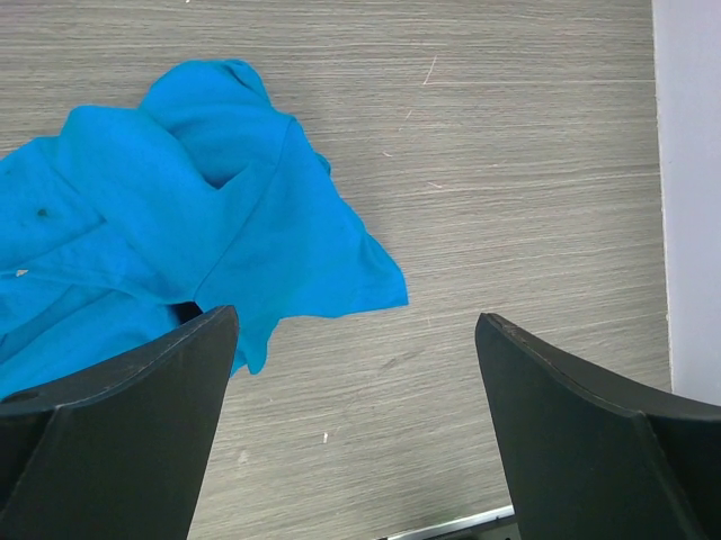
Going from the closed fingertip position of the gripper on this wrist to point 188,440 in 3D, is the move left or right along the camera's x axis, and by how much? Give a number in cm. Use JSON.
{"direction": "left", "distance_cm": 4.1}

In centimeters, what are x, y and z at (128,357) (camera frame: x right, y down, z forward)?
(-5.2, 2.0, 9.8)

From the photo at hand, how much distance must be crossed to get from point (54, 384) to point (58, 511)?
26mm

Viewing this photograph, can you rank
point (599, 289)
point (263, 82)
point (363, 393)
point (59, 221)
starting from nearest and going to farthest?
point (59, 221), point (263, 82), point (363, 393), point (599, 289)

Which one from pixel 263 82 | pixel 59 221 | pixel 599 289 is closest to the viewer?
pixel 59 221

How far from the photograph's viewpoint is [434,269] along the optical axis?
37.2cm

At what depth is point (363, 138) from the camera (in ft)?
1.156

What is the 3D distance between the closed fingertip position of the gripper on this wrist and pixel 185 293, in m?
0.160

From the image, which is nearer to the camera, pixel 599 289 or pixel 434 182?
pixel 434 182

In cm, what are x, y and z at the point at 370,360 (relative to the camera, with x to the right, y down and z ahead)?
(0.6, 7.4, 36.0)

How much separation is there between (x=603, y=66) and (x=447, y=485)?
0.409m

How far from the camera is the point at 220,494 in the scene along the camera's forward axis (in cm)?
33.3

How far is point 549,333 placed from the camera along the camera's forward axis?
403 millimetres

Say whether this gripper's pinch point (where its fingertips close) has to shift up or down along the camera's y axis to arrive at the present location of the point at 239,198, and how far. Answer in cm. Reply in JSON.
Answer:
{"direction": "up", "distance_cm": 6.1}

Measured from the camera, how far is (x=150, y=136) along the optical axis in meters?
0.242

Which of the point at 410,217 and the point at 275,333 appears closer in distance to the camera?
the point at 275,333

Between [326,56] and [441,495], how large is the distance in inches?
14.86

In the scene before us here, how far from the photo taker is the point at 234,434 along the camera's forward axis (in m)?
0.335

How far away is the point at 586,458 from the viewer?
0.077 meters

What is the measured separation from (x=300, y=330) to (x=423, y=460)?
15.6cm

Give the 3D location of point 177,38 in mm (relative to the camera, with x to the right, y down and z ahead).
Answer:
(-133, -167, 315)

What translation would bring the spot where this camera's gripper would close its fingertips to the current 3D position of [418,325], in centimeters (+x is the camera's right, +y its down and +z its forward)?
(5.0, 2.9, 22.0)

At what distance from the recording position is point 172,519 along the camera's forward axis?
10.2 centimetres

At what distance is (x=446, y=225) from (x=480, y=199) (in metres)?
0.039

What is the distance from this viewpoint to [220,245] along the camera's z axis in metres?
0.273

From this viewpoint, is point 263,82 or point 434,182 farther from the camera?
point 434,182

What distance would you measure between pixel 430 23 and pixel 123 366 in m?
0.369
